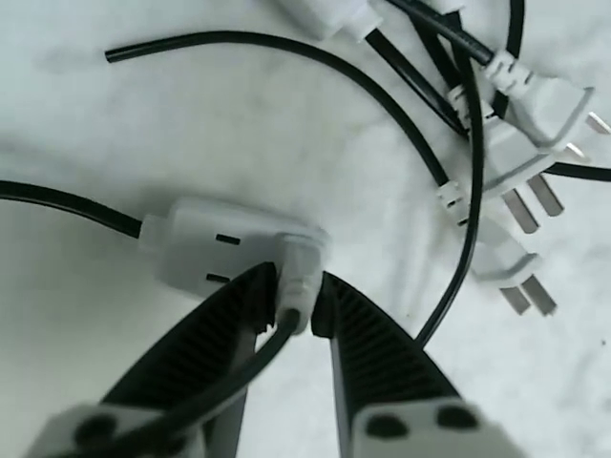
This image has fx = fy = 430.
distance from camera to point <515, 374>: 148 mm
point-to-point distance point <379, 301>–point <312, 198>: 40 mm
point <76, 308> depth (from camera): 131 mm
